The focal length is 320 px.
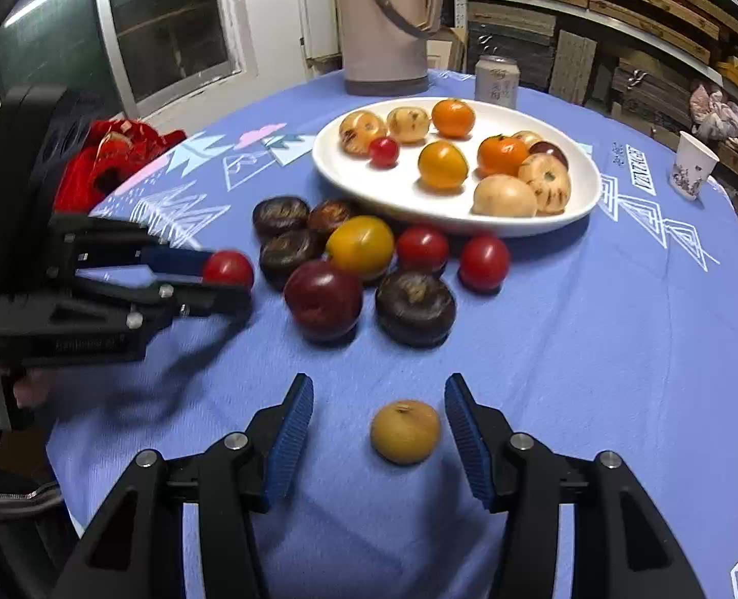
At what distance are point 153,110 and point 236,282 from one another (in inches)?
53.94

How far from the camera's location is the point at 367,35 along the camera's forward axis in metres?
0.376

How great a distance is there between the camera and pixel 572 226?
213 mm

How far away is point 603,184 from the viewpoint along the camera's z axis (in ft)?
0.837

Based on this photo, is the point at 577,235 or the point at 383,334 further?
the point at 577,235

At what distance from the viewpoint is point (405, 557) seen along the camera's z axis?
9.5 cm

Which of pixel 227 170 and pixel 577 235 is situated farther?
pixel 227 170

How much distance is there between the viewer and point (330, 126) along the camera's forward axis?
274mm

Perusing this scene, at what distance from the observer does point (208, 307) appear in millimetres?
138

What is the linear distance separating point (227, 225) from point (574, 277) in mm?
273

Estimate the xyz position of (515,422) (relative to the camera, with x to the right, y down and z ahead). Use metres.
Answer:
(0.069, 0.058, 0.129)

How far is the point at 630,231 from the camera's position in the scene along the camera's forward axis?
0.681 ft

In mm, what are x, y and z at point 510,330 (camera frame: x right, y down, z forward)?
(78, 17, 161)

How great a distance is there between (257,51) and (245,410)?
5.146 ft

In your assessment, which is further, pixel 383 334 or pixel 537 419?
pixel 383 334

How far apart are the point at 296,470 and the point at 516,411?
0.107m

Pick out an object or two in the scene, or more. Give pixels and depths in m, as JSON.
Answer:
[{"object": "small tan fruit", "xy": [406, 432], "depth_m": 0.113}]

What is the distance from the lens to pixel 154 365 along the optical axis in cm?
16.2
